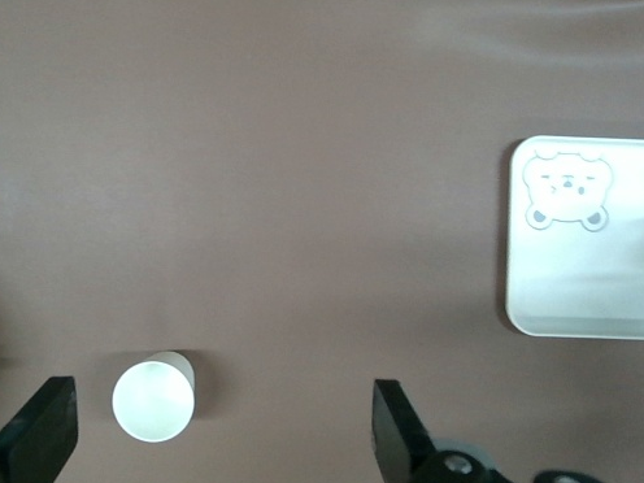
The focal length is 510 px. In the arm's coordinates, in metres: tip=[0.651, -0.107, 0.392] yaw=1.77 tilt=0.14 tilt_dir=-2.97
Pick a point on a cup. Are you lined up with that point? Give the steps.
Cup: pixel (152, 400)
Where the gripper would land: (246, 290)
Error right in the image ≈ -0.090 m
Error up in the image ≈ -0.097 m
Image right, in the arm's axes = (cos(yaw), sin(yaw)) = (cos(1.77), sin(1.77)) = (-0.198, 0.980)
Image up, in the arm's axes = (-sin(yaw), cos(yaw)) = (-0.980, -0.198)
Move = error right · image right + error up · image up = -0.090 · (-0.198, 0.980) + (-0.097) · (-0.980, -0.198) = (0.113, -0.069) m
Target = tip + move = (0.651, -0.107) + (0.113, -0.069) = (0.764, -0.176) m
Length of the move = √(0.113² + (-0.069)²) = 0.132 m
Lined up (within 0.02 m)? 0.132 ≥ 0.02, so no
